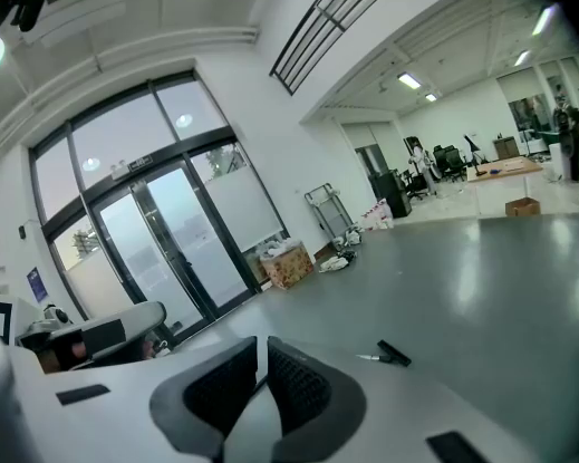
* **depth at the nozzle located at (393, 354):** 75 cm
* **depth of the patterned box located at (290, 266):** 235 cm
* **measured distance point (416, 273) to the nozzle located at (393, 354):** 89 cm
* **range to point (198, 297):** 207 cm
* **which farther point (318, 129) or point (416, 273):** point (318, 129)
